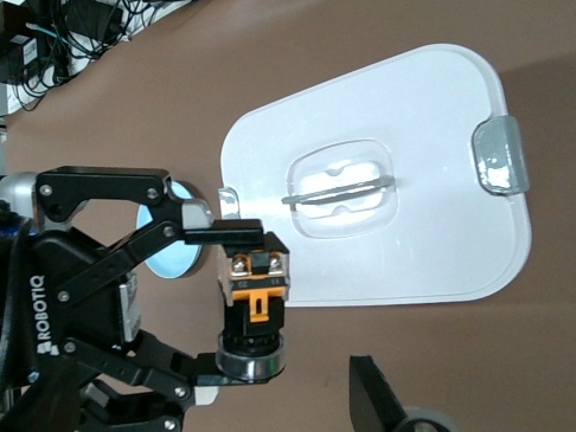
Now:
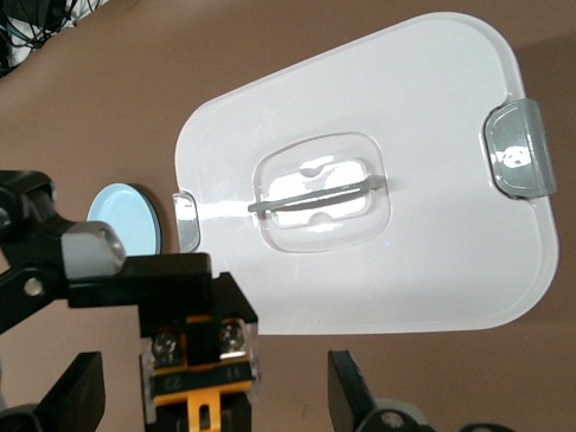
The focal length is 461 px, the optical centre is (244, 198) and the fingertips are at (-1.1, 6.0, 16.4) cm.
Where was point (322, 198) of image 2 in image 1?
[343, 193]
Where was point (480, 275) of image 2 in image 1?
[467, 256]
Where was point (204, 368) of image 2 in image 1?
[259, 278]
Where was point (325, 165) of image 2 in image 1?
[345, 166]
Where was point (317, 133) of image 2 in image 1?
[339, 140]
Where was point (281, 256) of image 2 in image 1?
[308, 241]
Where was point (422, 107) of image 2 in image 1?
[424, 120]
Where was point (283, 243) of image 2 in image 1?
[310, 230]
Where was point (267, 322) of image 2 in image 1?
[297, 294]
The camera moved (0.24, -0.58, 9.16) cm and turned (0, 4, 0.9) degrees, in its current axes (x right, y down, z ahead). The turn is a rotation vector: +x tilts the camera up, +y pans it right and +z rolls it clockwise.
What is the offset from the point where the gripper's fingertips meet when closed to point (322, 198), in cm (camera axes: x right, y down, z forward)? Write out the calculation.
Match in image 1: (343, 193)
Lens distortion: small, but there's too little parallax to triangulate reliably
Depth by eye ~ 38.0 cm
Right of the camera = (x - centre x) * depth / focal length = (322 - 244) * 38.0 / 461 = 6.4 cm
Down from the camera = (y - centre y) * depth / focal length = (198 - 198) * 38.0 / 461 = 0.0 cm
From the fingertips = (right, down, depth) - fingertips = (6.4, 0.0, 38.0) - (-1.1, 6.0, 16.4) = (7.5, -6.0, 21.6) cm
Would closing now pinch that exact spot? no
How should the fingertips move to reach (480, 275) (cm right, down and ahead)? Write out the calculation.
Match in image 1: (467, 256)
Lens distortion: small
Without the rotation = (467, 256) rotated by (0, -4, -0.9) degrees = (429, 251)
Parallax in x = 429 - 480 = -51 px
Pixels from centre = 429 - 244 = 185 px
Depth = (focal length * move right - pixels from centre * move ahead) / parallax = (461 * 0.24 - 185 * 9.16) / (-51) = (110.64 - 1694.6) / (-51) = -1583.96 / (-51) = 31.1 cm
Right of the camera = (x - centre x) * depth / focal length = (480 - 244) * 31.1 / 461 = 15.9 cm
Down from the camera = (y - centre y) * depth / focal length = (275 - 198) * 31.1 / 461 = 5.2 cm
From the fingertips = (right, down, depth) - fingertips = (15.9, 5.2, 31.1) - (-1.1, 6.0, 16.4) = (17.0, -0.8, 14.7) cm
Would closing now pinch that exact spot? no
